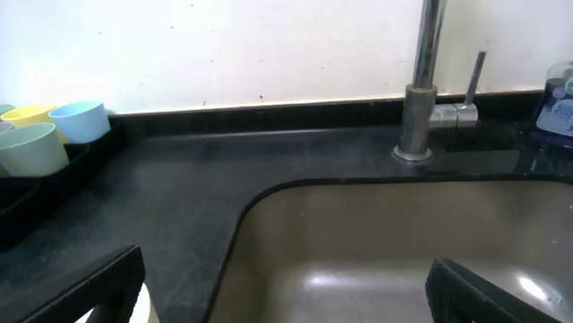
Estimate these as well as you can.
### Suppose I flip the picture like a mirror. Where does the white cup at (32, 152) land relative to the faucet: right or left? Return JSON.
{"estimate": "right"}

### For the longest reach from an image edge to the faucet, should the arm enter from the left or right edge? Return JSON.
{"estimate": "left"}

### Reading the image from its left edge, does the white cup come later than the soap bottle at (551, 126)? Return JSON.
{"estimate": "no"}

